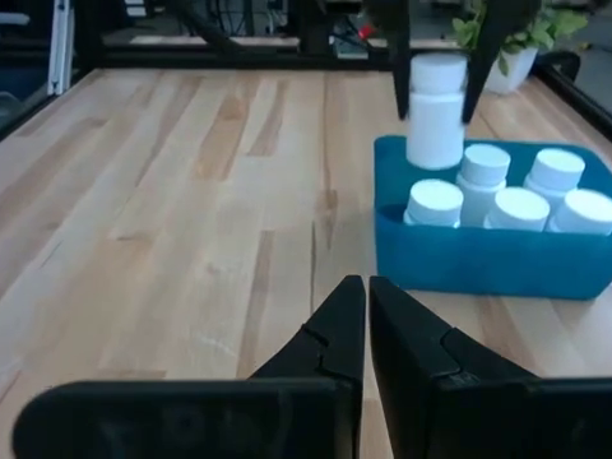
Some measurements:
Treating the image as a 2D array with row 0 at the bottom, is the plant in a lower-numbered row than the bottle at pixel x=486, y=160?
no
If the gripper always grabs whichever remaining object is closest to the camera, would it grab the bottle at pixel x=486, y=160 earlier than the plant?
yes
Suppose the round white cap at pixel x=435, y=196 was accidentally set down in the plant's spot. To return it, should it go right or left in this view?
left
Is it accurate to tell a viewer of this photo that the plant sits on the left side of the round white cap at pixel x=435, y=196?
no
First claim: the round white cap at pixel x=435, y=196 is not nearer the camera than the plant. Second claim: the plant is not nearer the camera than the round white cap at pixel x=435, y=196. Which is mistaken, the first claim or the second claim?
the first claim
